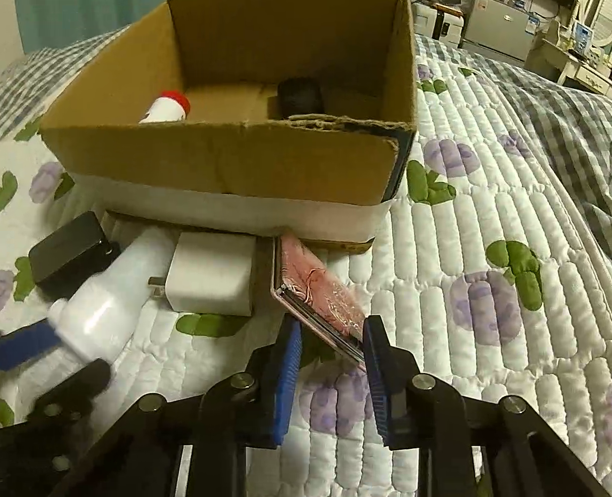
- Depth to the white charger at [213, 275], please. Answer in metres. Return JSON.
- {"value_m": 0.171}
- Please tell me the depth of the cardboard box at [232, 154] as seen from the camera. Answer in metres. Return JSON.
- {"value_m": 0.124}
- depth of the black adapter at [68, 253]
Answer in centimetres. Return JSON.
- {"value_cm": 16.4}
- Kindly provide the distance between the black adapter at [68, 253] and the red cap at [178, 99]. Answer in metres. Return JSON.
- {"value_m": 0.157}
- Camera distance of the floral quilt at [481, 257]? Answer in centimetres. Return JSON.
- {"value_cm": 16.8}
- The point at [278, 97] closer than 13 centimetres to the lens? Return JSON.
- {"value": false}
